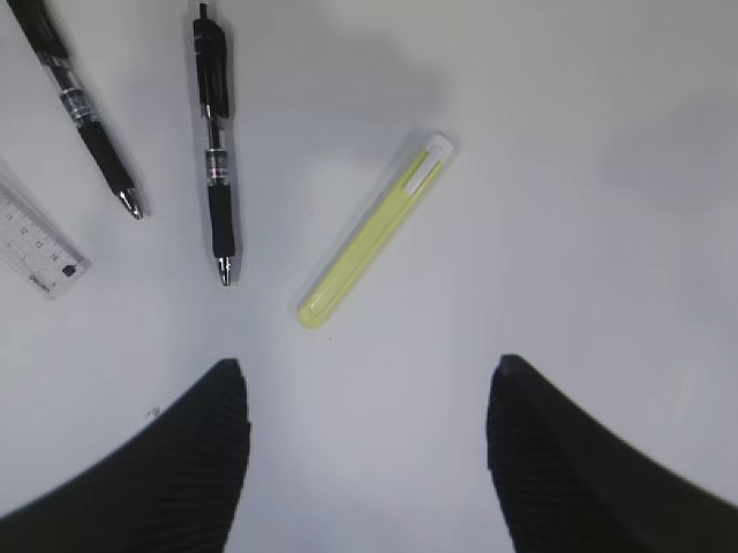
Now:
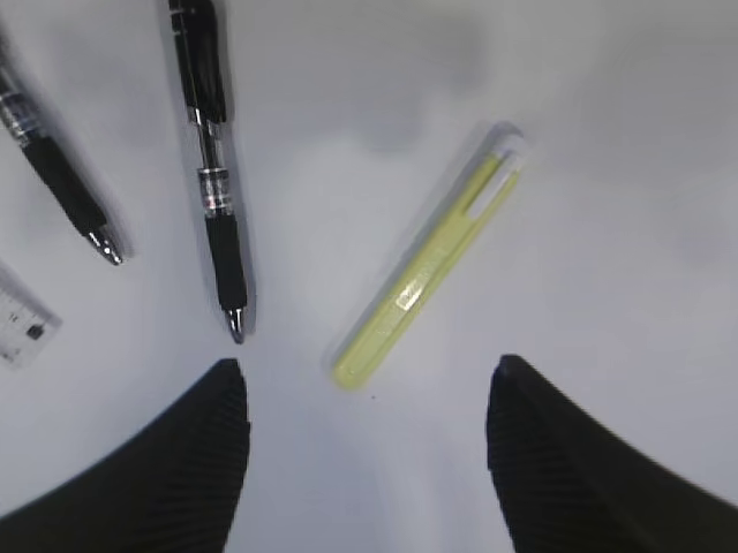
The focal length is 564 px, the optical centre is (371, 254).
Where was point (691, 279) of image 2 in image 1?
[577, 252]
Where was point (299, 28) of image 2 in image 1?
[285, 53]
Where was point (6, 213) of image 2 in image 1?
[58, 177]
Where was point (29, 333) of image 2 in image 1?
[64, 271]
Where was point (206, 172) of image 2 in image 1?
[212, 151]
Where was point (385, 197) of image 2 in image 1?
[344, 178]
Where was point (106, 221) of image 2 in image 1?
[133, 185]
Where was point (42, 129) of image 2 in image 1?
[93, 115]
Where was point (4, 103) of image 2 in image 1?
[68, 94]
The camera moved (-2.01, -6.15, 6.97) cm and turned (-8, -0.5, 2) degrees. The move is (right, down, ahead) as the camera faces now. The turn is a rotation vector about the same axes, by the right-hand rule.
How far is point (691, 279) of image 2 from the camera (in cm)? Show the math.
Same point in image 1: (577, 252)
Lens distortion: small
Without the rotation = (577, 252) rotated by (8, 0.5, -2) degrees = (583, 165)
Disparity in y = 165 − 279 = -114 px
Pixels from centre = 165 − 254 = -89 px
Depth = (focal length × move down − pixels from centre × move ahead) ÷ disparity = (564 × (-6.15) − (-89) × 6.97) ÷ (-114) = (-3468.6 − (-620.33)) ÷ (-114) = -2848.27 ÷ (-114) = 25.0 cm
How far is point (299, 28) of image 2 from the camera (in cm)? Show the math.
Same point in image 1: (285, 53)
Lens distortion: small
Without the rotation = (285, 53) rotated by (8, 0.5, -2) degrees = (276, -37)
Disparity in y = -37 − 28 = -65 px
Pixels from centre = -37 − 254 = -291 px
Depth = (focal length × move down − pixels from centre × move ahead) ÷ disparity = (564 × (-6.15) − (-291) × 6.97) ÷ (-65) = (-3468.6 − (-2028.27)) ÷ (-65) = -1440.33 ÷ (-65) = 22.2 cm
